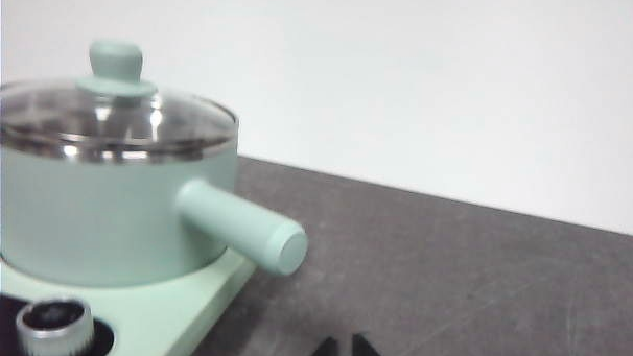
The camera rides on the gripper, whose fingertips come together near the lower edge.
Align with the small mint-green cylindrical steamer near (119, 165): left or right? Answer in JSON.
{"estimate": "left"}
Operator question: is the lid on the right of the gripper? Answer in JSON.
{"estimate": false}
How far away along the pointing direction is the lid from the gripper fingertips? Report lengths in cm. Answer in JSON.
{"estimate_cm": 17}
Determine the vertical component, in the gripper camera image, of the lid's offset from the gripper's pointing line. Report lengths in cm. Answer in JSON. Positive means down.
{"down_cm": -4}
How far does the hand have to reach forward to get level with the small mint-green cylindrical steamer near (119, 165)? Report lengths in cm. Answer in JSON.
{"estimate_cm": 15}
